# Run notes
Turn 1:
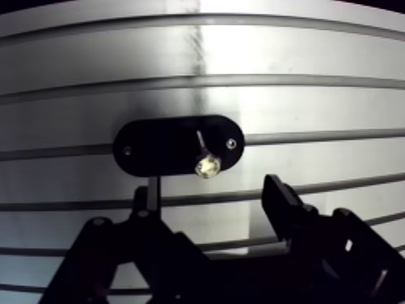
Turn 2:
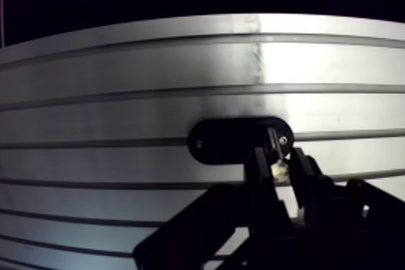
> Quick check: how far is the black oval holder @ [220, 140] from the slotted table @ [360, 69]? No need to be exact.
Approx. 6 inches.
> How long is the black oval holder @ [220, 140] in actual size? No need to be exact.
Approx. 4 inches.
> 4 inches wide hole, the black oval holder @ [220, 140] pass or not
Yes.
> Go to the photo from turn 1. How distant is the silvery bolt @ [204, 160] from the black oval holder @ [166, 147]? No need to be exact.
Approx. 2 inches.
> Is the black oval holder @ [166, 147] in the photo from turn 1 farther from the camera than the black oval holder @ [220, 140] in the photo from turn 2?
No.
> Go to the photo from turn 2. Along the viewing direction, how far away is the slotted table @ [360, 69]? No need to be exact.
Approx. 11 inches.
